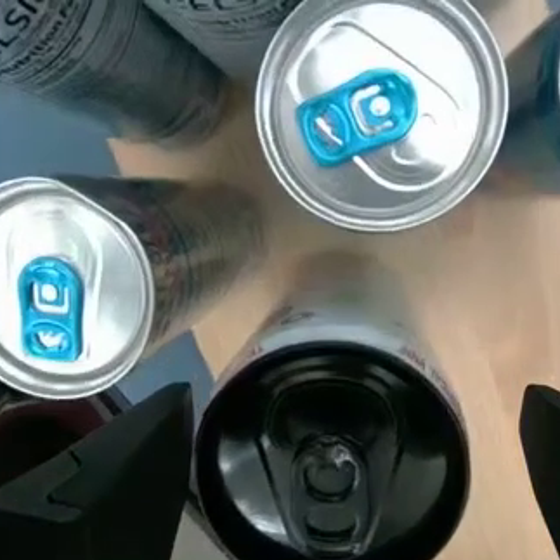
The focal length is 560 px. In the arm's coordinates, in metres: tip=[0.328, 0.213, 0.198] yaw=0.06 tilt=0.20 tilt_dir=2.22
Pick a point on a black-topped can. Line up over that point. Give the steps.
Black-topped can: at (333, 458)
Spot straight below the gripper: (370, 383)
Gap right in the picture ≈ -0.008 m
Gap up in the picture ≈ -0.016 m
Picture right, in the arm's axes = (cos(yaw), sin(yaw)) = (cos(0.06), sin(0.06)) = (0.998, 0.060)
Picture up, in the arm's axes = (-sin(yaw), cos(yaw)) = (-0.060, 0.998)
Move = gap right * picture right + gap up * picture up = -0.008 * (0.998, 0.060) + (-0.016) * (-0.060, 0.998) = (-0.007, -0.016) m
Goal = tip + move = (0.328, 0.213) + (-0.007, -0.016) = (0.321, 0.197) m
Distance to move = sqrt((-0.007)^2 + (-0.016)^2) = 0.017 m
Lined up before the move (within 0.02 m)? 0.017 < 0.02, so yes
